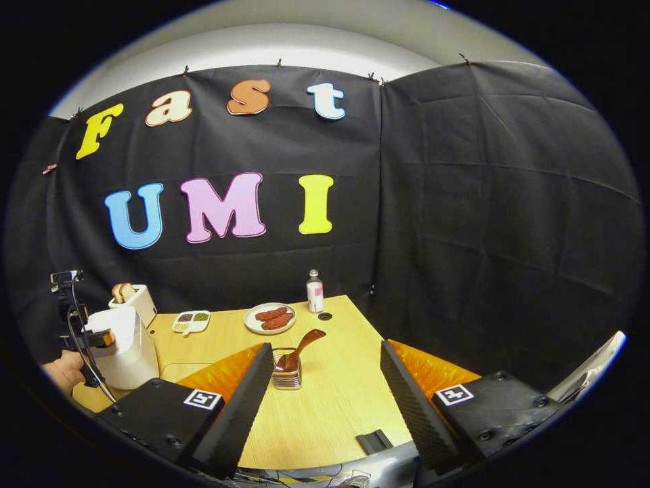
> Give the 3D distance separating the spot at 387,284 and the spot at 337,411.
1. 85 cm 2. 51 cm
1
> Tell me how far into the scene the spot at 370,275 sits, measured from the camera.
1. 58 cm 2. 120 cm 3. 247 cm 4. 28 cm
2
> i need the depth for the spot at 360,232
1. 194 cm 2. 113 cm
2
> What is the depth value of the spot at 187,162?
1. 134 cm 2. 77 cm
2
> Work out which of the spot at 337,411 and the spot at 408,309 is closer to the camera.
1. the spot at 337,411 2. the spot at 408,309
1
